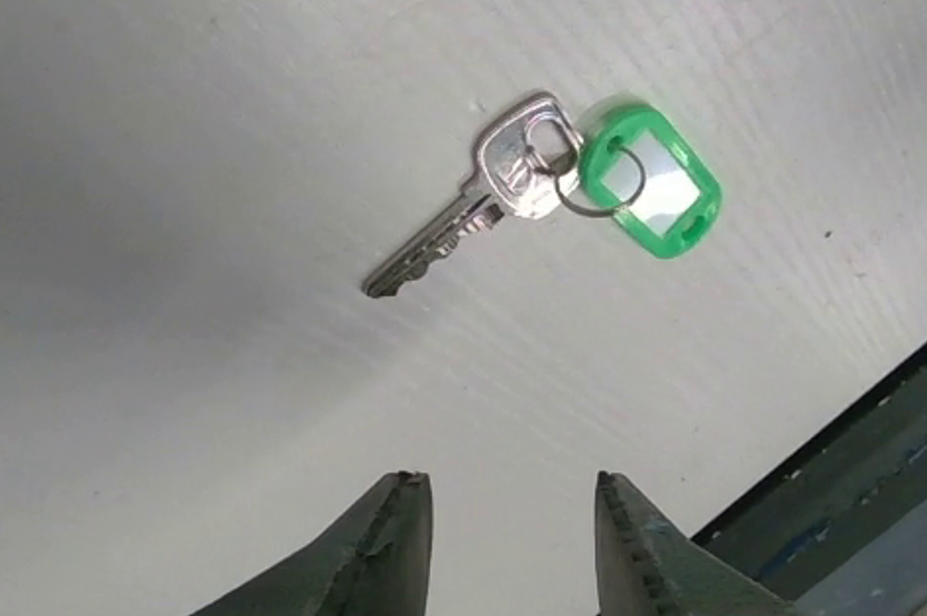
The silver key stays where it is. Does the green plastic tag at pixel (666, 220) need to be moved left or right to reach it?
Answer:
left
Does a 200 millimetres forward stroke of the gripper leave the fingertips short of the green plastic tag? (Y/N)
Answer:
N
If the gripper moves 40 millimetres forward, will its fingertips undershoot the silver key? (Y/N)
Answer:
Y
